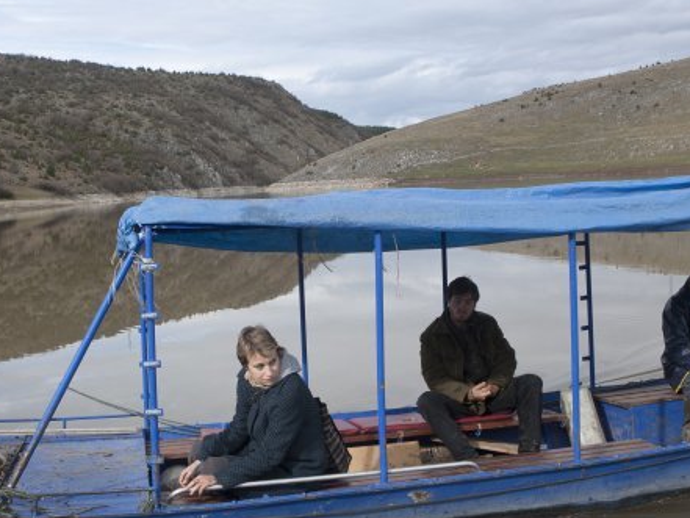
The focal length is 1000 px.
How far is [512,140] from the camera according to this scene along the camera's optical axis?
69592mm

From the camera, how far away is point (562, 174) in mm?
53948

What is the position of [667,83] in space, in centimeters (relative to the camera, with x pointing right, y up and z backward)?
(2408, 1312, -7559)

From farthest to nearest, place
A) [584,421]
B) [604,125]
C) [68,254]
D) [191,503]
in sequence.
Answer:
[604,125], [68,254], [584,421], [191,503]

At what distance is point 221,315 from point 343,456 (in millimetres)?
9987

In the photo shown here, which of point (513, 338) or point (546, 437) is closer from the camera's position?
point (546, 437)

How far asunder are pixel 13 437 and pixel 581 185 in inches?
221

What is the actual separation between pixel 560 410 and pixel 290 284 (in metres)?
12.3

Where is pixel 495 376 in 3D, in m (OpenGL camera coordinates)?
(1.30, -1.02, -8.77)

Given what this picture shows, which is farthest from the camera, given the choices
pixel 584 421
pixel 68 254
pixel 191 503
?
pixel 68 254

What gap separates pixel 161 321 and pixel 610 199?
10241 mm

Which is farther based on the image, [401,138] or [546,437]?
[401,138]

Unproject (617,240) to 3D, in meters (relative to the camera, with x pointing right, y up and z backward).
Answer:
(7.20, 0.50, -26.77)

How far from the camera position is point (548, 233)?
7.74 m

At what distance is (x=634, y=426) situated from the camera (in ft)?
29.0

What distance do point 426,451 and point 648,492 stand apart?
6.08 feet

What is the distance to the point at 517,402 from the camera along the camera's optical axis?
344 inches

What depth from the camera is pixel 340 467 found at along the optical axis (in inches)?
300

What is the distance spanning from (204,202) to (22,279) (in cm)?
1757

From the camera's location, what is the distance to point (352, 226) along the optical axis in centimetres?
744

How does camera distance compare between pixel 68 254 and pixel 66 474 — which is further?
pixel 68 254

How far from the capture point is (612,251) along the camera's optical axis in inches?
963

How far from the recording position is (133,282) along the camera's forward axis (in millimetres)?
7217
